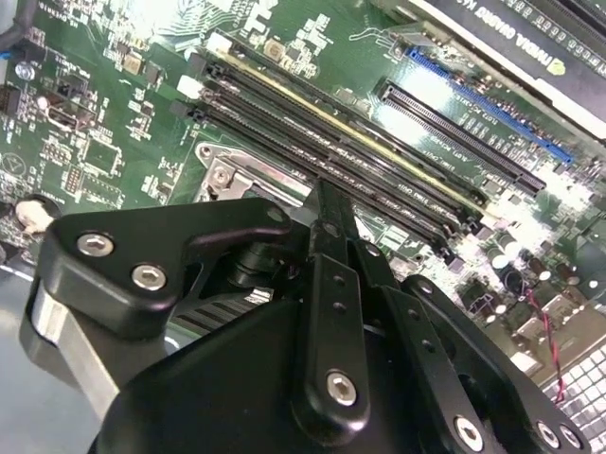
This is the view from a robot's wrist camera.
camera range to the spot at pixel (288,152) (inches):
7.2
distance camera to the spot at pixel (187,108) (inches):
6.3
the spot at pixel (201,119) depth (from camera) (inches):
6.6
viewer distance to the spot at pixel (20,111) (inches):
7.2
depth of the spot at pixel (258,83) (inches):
6.6
